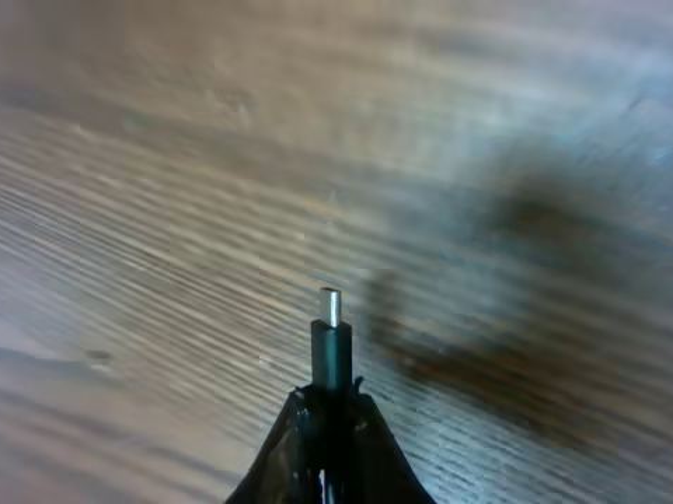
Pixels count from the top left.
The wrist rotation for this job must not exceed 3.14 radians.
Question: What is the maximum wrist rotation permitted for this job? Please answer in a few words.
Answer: 3.14 radians

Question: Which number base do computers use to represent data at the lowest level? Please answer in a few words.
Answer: Base two (binary)

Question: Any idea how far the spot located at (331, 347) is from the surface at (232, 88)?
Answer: approximately 81 millimetres

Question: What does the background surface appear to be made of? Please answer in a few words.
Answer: Wood with a lined grain

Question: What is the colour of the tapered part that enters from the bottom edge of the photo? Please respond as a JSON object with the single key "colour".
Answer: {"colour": "black"}

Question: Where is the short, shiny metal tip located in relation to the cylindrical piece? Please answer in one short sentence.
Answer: The metal tip is on the end of the cylindrical piece.

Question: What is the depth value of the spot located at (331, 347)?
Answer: approximately 95 millimetres

